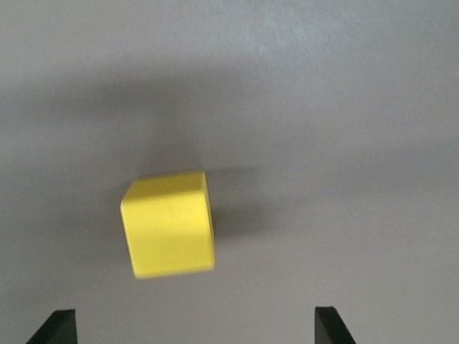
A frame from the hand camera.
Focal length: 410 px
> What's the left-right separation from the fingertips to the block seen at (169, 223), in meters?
left 0.020 m
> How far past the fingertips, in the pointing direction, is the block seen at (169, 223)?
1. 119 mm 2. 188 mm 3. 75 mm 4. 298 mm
3
